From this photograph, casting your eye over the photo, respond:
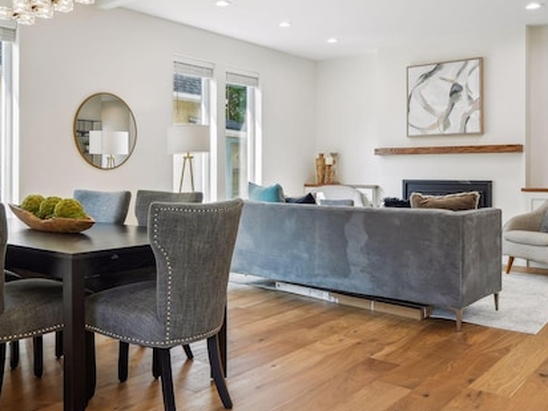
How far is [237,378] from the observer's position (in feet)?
9.33

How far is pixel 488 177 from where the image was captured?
22.0 ft

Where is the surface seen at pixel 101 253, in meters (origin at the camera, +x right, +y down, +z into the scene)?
(-0.68, 0.19, 2.18)

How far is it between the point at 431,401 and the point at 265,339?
1137 mm

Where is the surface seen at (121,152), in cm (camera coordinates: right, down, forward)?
(-146, -51, 528)

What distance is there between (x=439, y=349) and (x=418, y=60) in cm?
458

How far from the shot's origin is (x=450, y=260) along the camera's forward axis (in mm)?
3737

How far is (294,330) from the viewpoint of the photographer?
3.71m

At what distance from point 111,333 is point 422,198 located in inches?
103

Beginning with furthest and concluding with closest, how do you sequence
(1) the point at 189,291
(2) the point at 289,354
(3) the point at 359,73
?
(3) the point at 359,73
(2) the point at 289,354
(1) the point at 189,291

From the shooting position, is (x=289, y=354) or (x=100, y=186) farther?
(x=100, y=186)

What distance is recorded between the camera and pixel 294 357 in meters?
3.19

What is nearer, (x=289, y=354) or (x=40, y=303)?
(x=40, y=303)

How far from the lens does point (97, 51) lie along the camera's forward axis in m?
5.06

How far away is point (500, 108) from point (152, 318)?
560 cm

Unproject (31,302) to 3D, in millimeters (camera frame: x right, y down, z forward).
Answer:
(-990, 398, 2235)

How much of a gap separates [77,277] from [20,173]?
2.78 meters

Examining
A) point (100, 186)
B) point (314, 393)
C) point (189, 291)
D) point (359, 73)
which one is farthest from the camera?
point (359, 73)

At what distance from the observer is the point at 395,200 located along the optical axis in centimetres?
439

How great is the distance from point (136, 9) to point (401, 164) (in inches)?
149

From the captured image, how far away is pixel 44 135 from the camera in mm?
4663

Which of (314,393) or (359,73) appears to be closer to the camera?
(314,393)

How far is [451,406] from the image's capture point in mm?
2596
